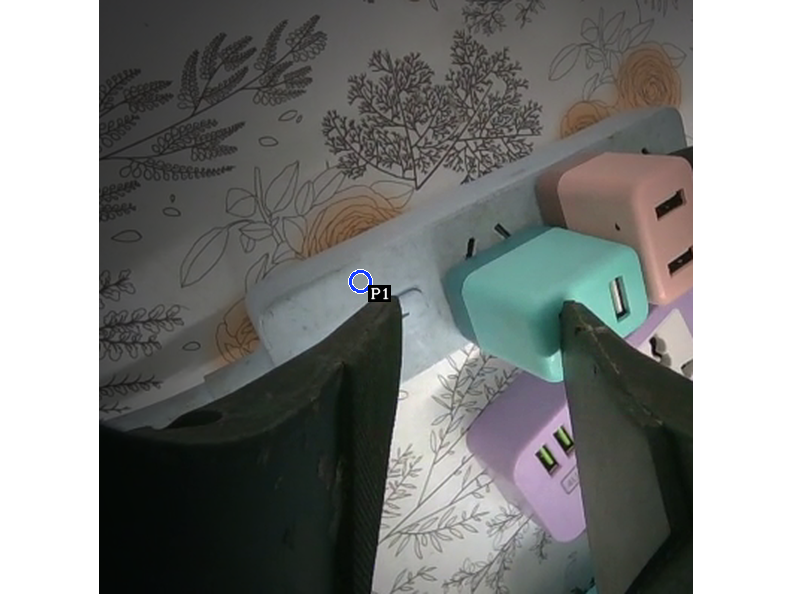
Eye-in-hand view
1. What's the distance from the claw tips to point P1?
About 1.6 in.
